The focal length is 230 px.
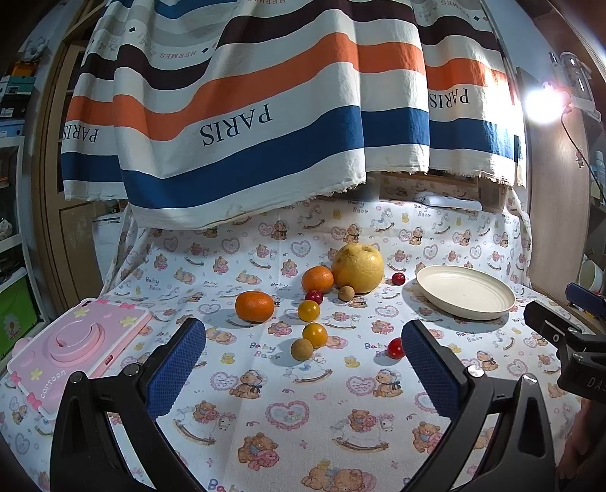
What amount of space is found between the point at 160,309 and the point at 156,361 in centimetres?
31.5

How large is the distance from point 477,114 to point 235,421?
1.892 feet

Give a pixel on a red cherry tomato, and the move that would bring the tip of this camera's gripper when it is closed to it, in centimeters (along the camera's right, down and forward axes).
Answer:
(395, 347), offset (10.0, 6.6, 8.7)

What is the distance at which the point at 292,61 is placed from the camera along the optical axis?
0.945 ft

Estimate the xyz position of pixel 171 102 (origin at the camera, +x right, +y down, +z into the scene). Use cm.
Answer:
(-25.1, -28.9, 32.7)

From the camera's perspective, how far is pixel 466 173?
35.0cm

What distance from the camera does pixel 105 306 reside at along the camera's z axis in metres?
0.283

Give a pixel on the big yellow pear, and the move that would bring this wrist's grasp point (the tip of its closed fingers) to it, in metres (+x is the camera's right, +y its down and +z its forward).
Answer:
[358, 268], offset (0.087, -0.010, 0.216)

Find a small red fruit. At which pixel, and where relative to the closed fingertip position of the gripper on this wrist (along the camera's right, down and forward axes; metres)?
(398, 279), offset (0.177, 0.014, 0.267)

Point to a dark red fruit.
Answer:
(314, 296)

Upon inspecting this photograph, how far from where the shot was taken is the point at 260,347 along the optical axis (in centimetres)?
24.5

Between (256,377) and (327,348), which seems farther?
(327,348)

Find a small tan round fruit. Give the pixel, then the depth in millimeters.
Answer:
(302,348), 222 millimeters

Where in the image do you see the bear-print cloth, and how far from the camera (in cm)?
(287, 416), 15.6 cm

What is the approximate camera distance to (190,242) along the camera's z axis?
417 mm

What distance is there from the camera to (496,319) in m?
0.255

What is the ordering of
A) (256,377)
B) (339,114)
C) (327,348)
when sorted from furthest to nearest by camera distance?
(339,114)
(327,348)
(256,377)

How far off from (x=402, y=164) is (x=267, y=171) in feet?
0.713

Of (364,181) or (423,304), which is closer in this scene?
(364,181)

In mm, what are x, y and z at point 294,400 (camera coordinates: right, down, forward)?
(-7, 130, 175)

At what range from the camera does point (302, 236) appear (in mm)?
421

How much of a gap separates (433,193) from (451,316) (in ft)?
1.098

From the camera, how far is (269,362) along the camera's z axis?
0.223m
